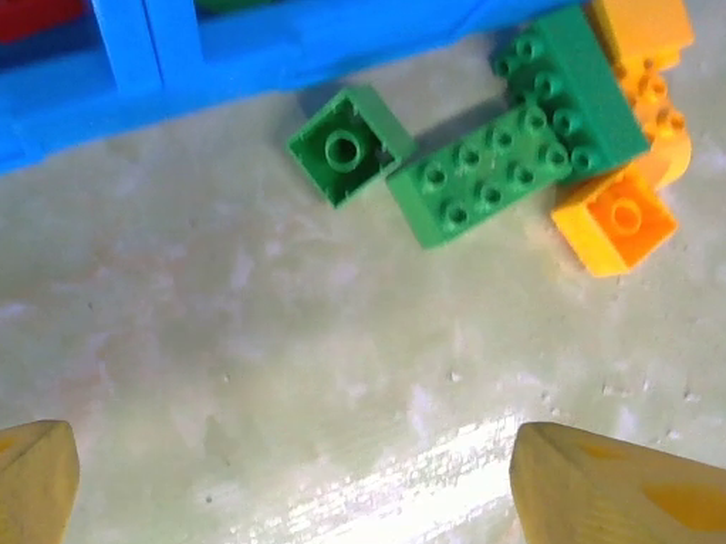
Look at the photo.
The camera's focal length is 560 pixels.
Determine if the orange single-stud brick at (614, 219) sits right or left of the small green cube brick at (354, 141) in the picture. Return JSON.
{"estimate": "right"}
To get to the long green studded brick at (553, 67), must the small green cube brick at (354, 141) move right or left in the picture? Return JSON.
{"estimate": "right"}
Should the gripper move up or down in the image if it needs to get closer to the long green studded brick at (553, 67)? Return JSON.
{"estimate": "up"}
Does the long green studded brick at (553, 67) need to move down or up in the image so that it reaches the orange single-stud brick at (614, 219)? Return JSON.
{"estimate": "down"}
